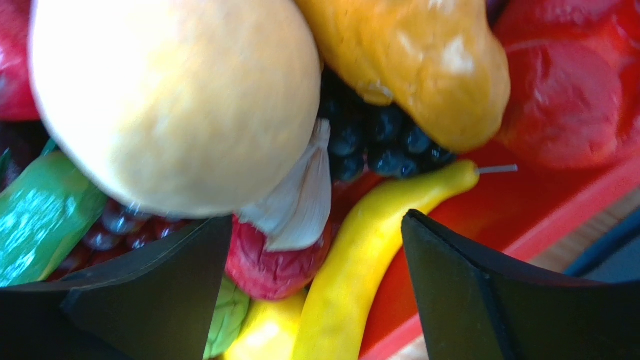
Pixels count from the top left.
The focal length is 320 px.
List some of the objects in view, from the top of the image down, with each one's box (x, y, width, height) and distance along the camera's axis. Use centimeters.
orange-yellow plastic vegetable: [296, 0, 214, 153]; 7.1 cm
round beige fruit: [30, 0, 290, 218]; 6.6 cm
red tomato: [494, 0, 146, 169]; 8.4 cm
dark red grape bunch: [318, 68, 138, 114]; 14.1 cm
red plastic bin: [334, 143, 306, 217]; 13.5 cm
green plastic pepper: [0, 151, 107, 136]; 11.5 cm
yellow chili pepper: [291, 160, 188, 200]; 17.2 cm
dark red grape bunch: [48, 199, 141, 82]; 14.8 cm
red round fruit: [226, 216, 106, 85]; 16.4 cm
red round fruit: [82, 222, 42, 30]; 16.2 cm
red round fruit: [126, 224, 30, 26]; 17.1 cm
red round fruit: [57, 242, 37, 30]; 16.4 cm
green plastic pepper: [203, 276, 47, 84]; 18.4 cm
yellow plastic fruit: [219, 290, 87, 70]; 19.6 cm

